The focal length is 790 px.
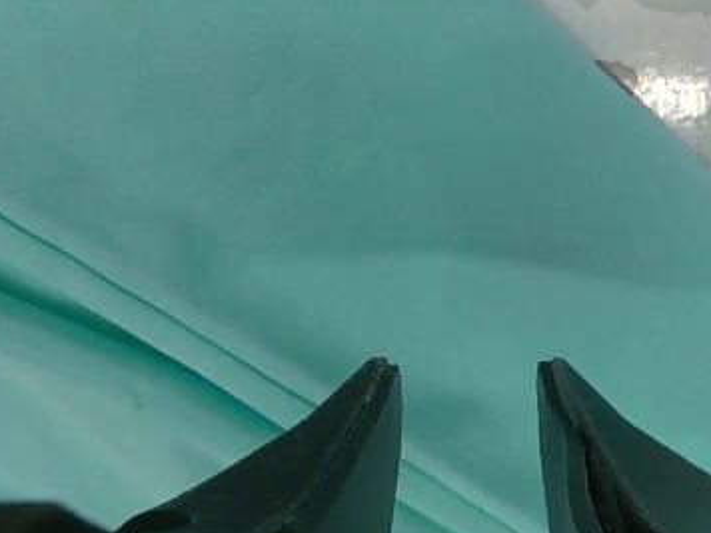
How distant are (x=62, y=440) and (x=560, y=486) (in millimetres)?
155

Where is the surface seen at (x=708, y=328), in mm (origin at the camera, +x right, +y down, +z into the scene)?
(88, 15, 186)

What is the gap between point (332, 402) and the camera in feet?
0.388

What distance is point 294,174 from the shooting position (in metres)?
0.176

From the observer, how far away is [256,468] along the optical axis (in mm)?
93

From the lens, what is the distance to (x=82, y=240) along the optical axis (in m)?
0.188

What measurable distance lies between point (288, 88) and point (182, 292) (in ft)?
0.189

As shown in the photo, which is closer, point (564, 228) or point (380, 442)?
point (380, 442)

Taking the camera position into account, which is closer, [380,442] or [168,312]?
[380,442]

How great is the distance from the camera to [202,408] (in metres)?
0.213

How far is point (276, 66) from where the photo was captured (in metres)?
0.164

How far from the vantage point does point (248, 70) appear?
0.541 ft

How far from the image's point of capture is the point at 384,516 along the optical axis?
0.399ft

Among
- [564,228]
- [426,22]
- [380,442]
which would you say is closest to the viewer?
[380,442]

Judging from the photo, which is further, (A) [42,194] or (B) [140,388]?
(B) [140,388]

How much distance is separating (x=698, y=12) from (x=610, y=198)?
0.043 meters

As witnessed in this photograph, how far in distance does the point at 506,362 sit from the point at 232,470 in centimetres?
11.6

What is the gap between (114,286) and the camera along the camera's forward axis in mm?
195

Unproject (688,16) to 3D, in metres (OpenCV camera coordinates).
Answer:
(0.067, -0.051, 0.152)

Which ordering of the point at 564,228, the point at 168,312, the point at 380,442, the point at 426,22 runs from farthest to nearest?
the point at 168,312 > the point at 564,228 > the point at 426,22 > the point at 380,442

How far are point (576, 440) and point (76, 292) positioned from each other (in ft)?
0.450

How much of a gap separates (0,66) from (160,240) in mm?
47

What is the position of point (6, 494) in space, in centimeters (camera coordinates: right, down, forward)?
(-9.7, 6.4, 23.5)
